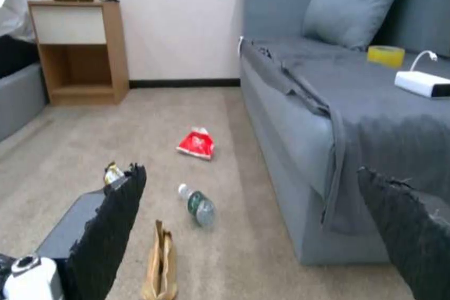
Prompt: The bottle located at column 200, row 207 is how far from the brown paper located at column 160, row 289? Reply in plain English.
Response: Just about 8.8 inches.

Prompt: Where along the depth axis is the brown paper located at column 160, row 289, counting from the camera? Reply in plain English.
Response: 21.8 inches or so.

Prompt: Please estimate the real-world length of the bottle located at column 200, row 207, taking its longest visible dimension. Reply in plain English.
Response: I'd guess 6.2 inches.

